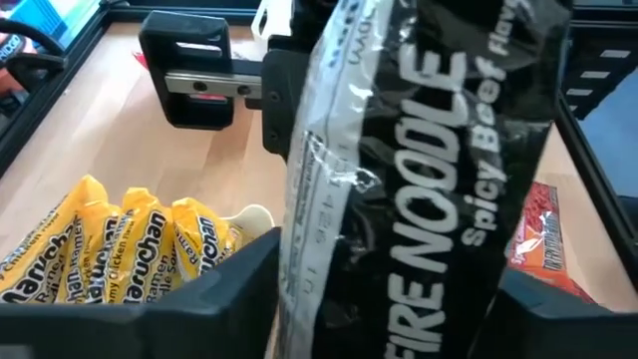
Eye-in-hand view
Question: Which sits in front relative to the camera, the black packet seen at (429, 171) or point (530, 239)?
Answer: black packet seen at (429, 171)

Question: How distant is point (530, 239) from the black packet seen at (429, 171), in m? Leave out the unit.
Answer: 0.301

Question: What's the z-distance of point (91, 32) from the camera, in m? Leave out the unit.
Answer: 0.521

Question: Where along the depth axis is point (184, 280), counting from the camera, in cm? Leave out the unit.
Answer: 24.3

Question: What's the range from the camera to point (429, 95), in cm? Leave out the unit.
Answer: 5.6

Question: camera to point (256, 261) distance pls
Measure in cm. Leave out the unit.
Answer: 7.8

